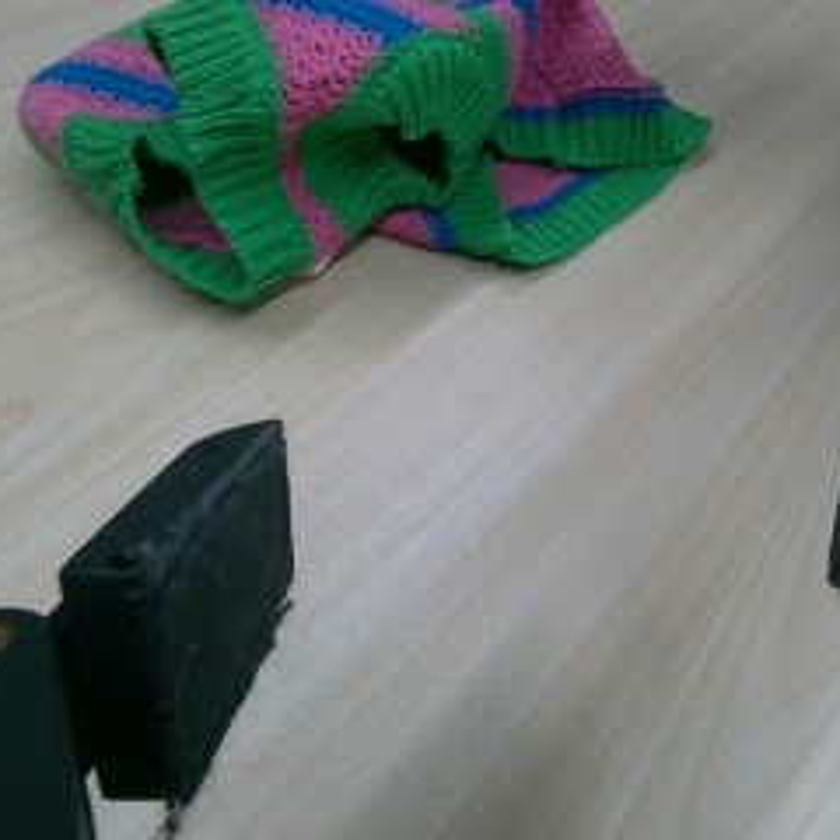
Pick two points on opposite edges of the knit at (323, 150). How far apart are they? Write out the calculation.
True size ≈ 20.3 cm
Edges: (40, 150), (698, 150)
Size in the image = 698 - 40 = 658 px
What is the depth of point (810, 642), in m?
0.16
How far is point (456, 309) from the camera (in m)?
0.21
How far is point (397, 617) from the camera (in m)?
0.15
